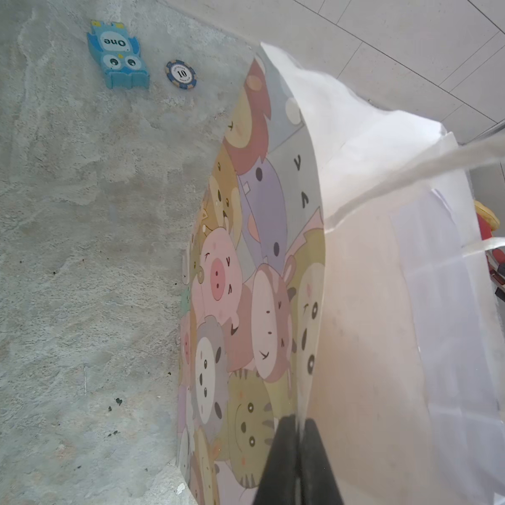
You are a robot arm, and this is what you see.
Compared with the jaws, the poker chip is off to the left.
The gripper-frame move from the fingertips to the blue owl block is 207 millimetres left, 151 millimetres up and 343 millimetres forward.
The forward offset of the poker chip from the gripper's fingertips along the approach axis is 391 millimetres.
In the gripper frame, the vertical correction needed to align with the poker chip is 131 millimetres up.
